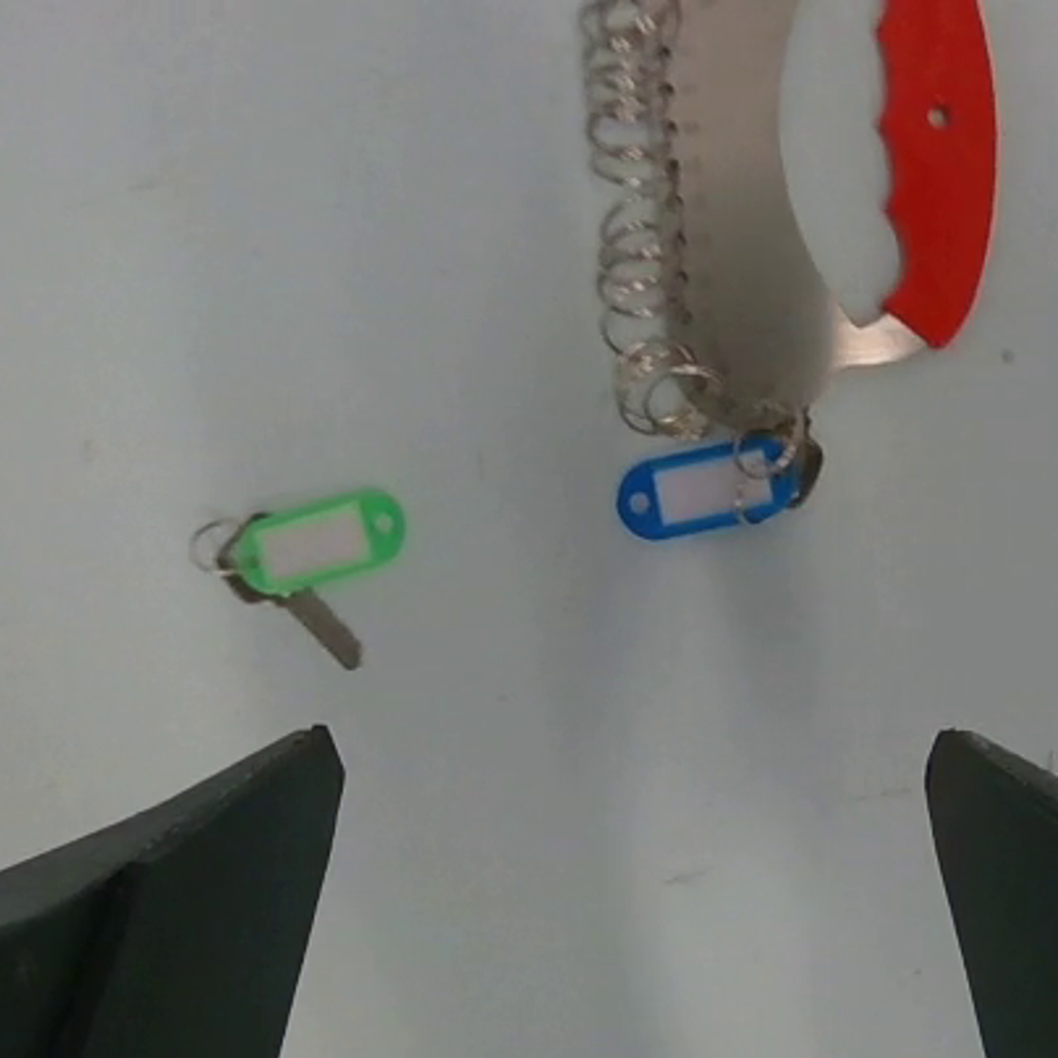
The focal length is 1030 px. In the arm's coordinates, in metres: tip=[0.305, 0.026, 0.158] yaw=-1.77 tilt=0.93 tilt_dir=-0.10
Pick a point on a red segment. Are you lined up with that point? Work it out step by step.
Red segment: pixel (938, 85)
Spot straight below the gripper: (704, 710)
Offset right in the picture ≈ 0.065 m
Offset up in the picture ≈ 0.166 m
Picture right, in the arm's axes = (cos(yaw), sin(yaw)) = (cos(-1.77), sin(-1.77)) = (-0.198, -0.980)
Picture up, in the arm's axes = (-sin(yaw), cos(yaw)) = (0.980, -0.198)
Move = offset right · picture right + offset up · picture up = 0.065 · (-0.198, -0.980) + 0.166 · (0.980, -0.198) = (0.150, -0.097) m
Goal = tip + move = (0.305, 0.026) + (0.150, -0.097) = (0.455, -0.071) m
Distance to move = √(0.150² + (-0.097)²) = 0.179 m
Lined up (within 0.02 m)? 0.179 ≥ 0.02, so no
